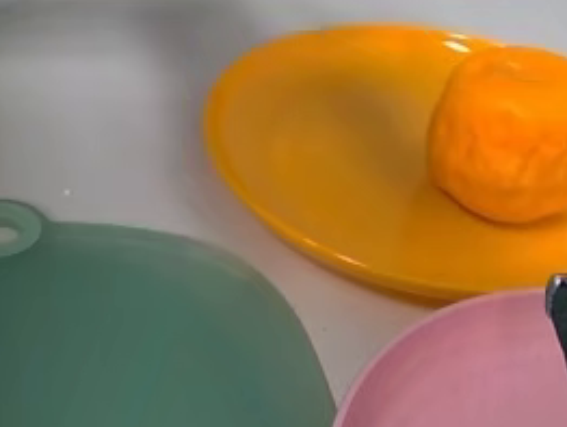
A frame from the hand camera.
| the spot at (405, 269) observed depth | 32.3 centimetres. |
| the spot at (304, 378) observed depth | 27.9 centimetres. |
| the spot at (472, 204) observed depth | 34.8 centimetres. |
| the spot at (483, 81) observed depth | 34.4 centimetres. |
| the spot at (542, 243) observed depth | 34.5 centimetres. |
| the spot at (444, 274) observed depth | 32.2 centimetres. |
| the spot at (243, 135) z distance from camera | 38.3 centimetres. |
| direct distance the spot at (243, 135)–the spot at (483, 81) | 10.3 centimetres. |
